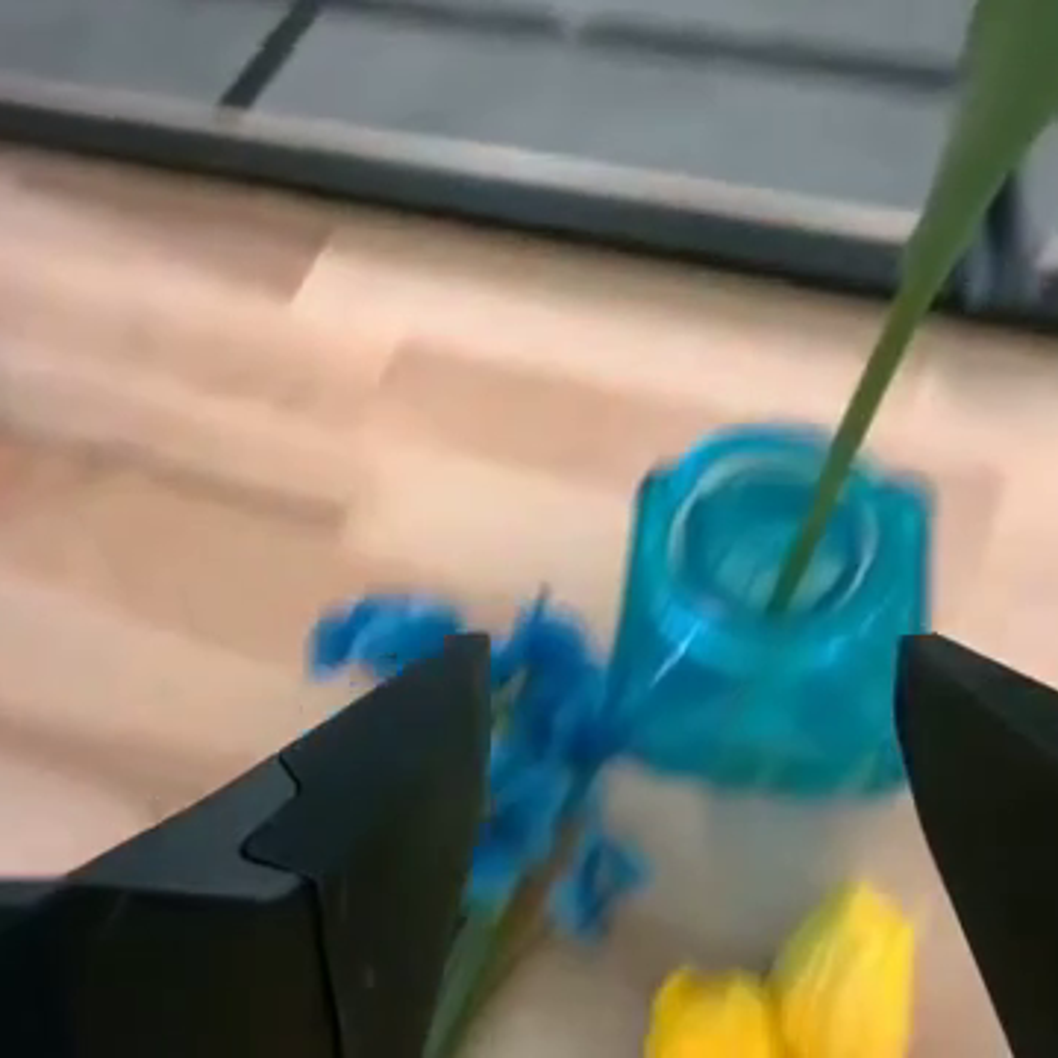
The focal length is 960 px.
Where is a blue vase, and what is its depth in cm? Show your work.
Location: (753, 692)
Edges: (625, 588), (907, 631)
Apparent span = sqrt((907 - 625)^2 + (631 - 588)^2) = 285 px
Real span ≈ 5.2 cm
Distance = focal length * real span / apparent span = 960 * 5.2 / 285 = 17.5 cm
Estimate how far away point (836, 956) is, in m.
0.23
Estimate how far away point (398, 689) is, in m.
0.09
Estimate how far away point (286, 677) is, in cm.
31.0
